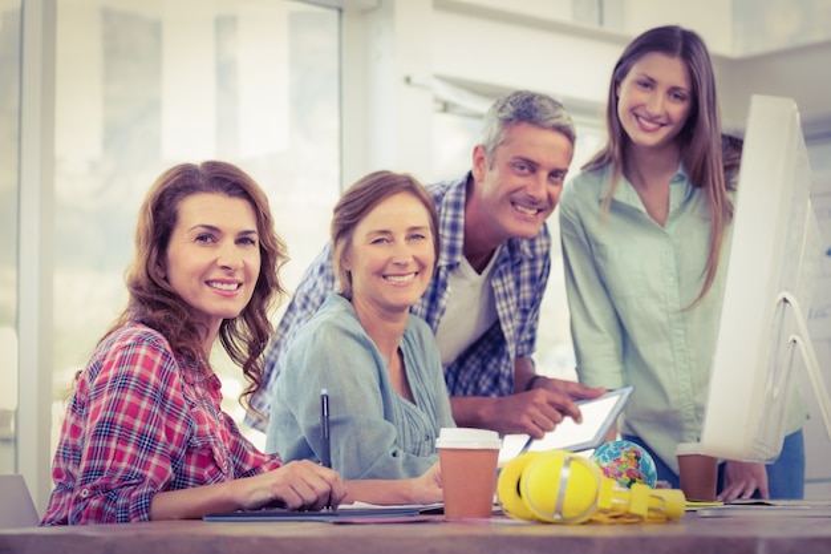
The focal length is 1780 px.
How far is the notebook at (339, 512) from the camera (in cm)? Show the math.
Edge pixels: (204, 520), (443, 508)
Actual size: about 27.0 cm
Size in pixels = sqrt((443 - 204)^2 + (520 - 508)^2) = 239 px
Distance = focal length * actual size / size in pixels = 1780 * 27.0 / 239 = 201.1 cm
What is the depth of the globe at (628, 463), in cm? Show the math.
Edge pixels: (598, 447), (655, 486)
Actual size: about 9.3 cm
Size in pixels = sqrt((655 - 598)^2 + (486 - 447)^2) = 69 px
Distance = focal length * actual size / size in pixels = 1780 * 9.3 / 69 = 239.9 cm
